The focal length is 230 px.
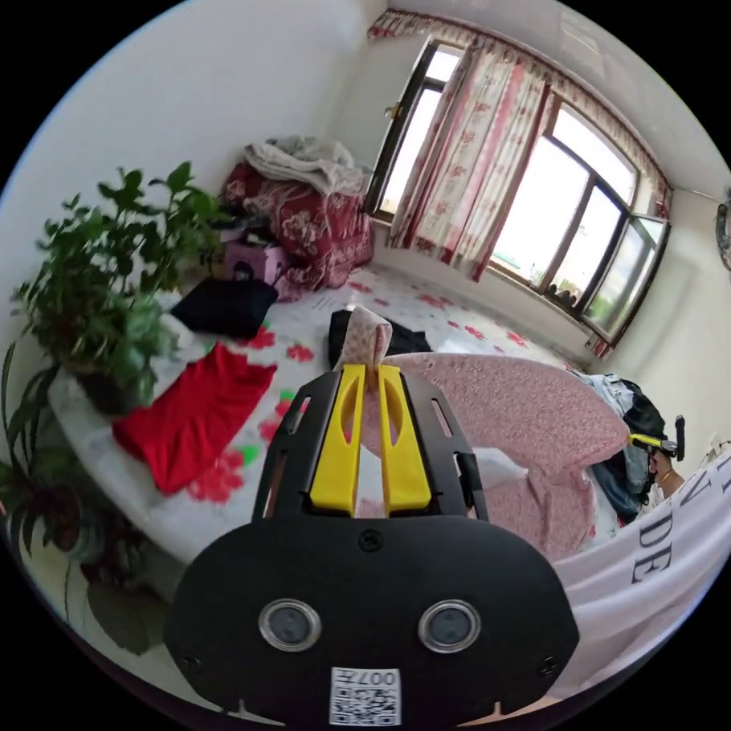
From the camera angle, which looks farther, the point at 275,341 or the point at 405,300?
the point at 405,300

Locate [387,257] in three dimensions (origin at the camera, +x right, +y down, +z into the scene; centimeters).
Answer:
(17.6, -88.0, 172.5)

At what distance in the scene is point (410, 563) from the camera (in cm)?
4.0

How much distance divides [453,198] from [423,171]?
0.984ft

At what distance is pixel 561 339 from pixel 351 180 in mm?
2264

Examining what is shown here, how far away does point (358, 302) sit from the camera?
1115mm

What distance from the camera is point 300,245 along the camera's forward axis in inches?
33.27

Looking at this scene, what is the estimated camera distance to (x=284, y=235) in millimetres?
808

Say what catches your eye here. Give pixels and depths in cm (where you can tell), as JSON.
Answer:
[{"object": "leafy potted plant", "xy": [108, 295]}, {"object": "red garment", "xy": [192, 423], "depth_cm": 36.6}, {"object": "pink floral pants", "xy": [517, 415]}]

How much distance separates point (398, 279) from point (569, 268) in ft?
5.724

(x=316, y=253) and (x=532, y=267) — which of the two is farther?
(x=532, y=267)

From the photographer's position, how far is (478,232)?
142.0cm

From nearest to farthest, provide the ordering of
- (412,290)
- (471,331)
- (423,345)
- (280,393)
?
1. (280,393)
2. (423,345)
3. (471,331)
4. (412,290)

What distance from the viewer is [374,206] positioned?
53.95 inches

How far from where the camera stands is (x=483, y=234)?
1414 millimetres

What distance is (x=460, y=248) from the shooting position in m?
1.522

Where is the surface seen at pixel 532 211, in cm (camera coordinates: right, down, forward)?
(142.9, -133.3, 135.3)

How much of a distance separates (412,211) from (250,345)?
1.541 meters
